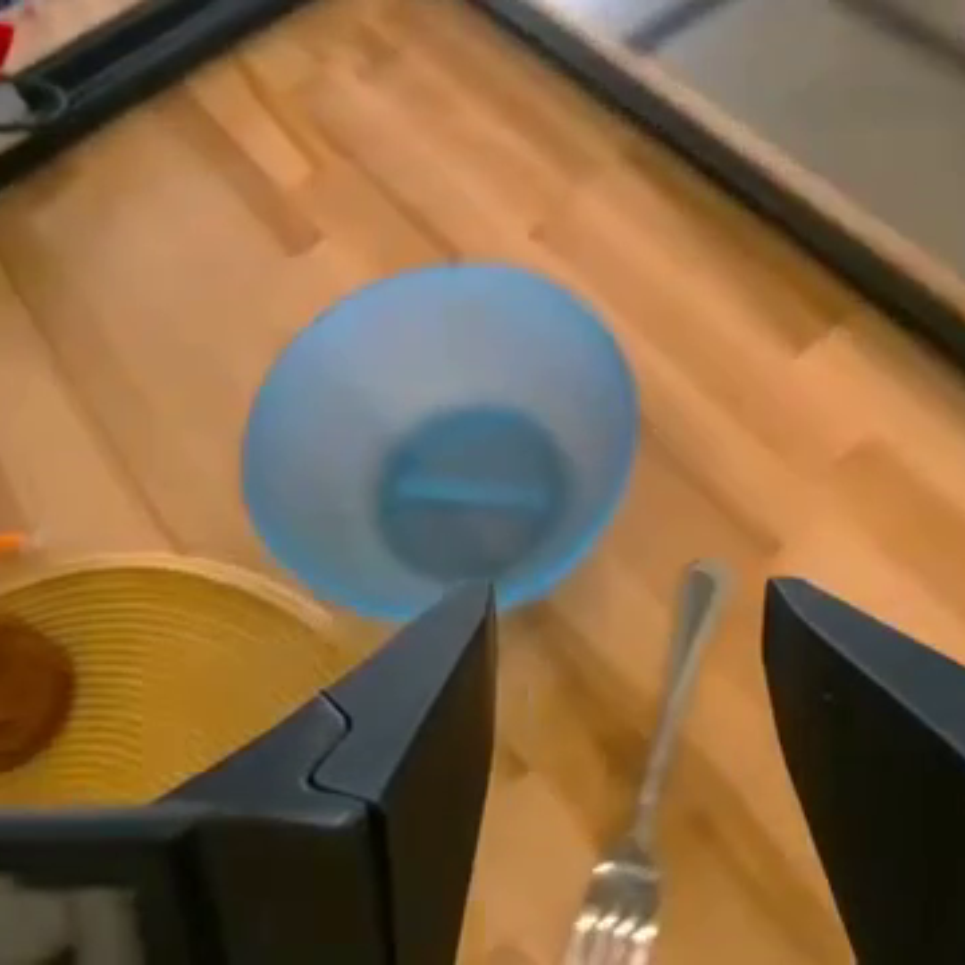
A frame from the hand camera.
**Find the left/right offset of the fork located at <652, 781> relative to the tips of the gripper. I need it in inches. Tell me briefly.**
0.9 inches to the right or so.

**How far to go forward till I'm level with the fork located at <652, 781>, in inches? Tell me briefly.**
7.6 inches more.

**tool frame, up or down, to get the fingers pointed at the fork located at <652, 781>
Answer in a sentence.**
Move down.

